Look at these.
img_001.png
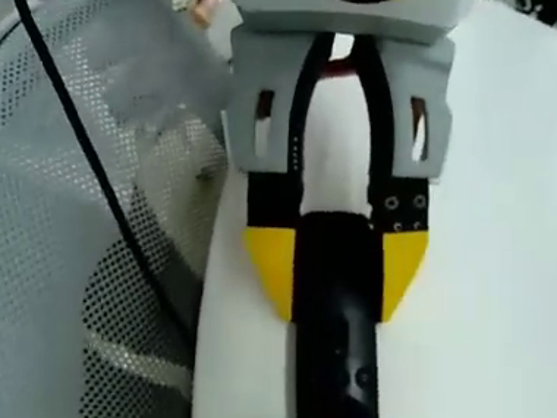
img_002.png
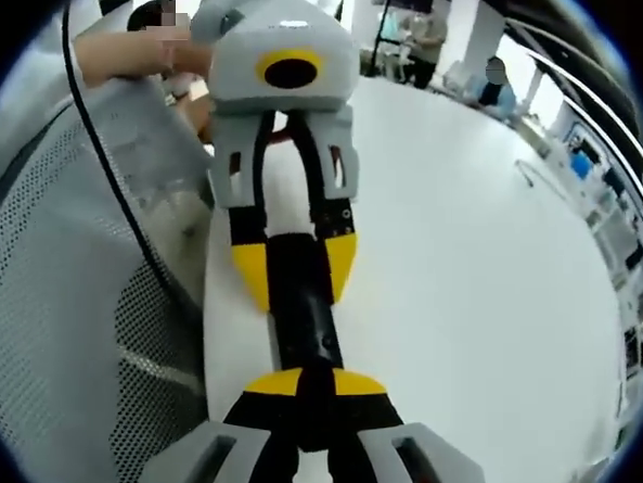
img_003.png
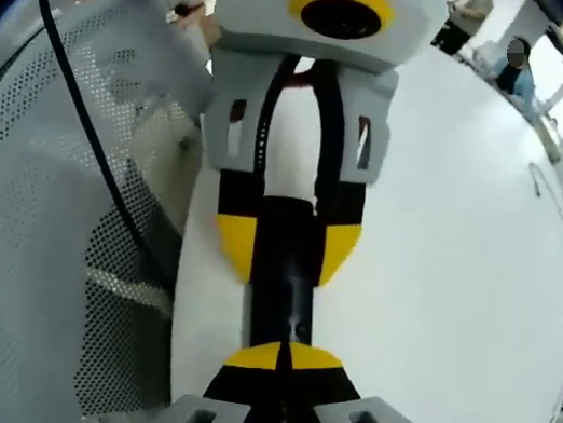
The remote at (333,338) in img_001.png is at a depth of 126 mm.
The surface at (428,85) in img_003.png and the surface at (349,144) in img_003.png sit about 339 mm from each other.
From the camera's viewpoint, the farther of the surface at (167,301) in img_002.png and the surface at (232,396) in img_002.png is the surface at (167,301) in img_002.png.
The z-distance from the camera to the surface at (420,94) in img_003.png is 262 mm.
